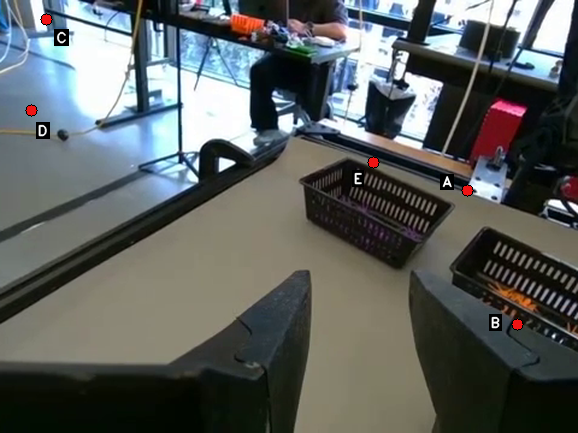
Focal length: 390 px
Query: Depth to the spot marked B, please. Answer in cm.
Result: Along the camera's viewing axis, the spot marked B is 6.9 cm out.
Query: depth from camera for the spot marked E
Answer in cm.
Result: Measured from the camera, the spot marked E is 64.0 cm away.
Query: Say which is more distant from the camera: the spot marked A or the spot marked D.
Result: Of the spot marked A and the spot marked D, the more distant from the viewpoint is the spot marked D.
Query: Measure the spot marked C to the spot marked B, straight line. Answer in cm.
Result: From the spot marked C to the spot marked B it is 483.6 cm.
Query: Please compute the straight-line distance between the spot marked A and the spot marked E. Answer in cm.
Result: The 3D distance between the spot marked A and the spot marked E comes to 15.4 cm.
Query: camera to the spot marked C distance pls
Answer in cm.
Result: In camera coordinates, the spot marked C has a depth of 384.7 cm.
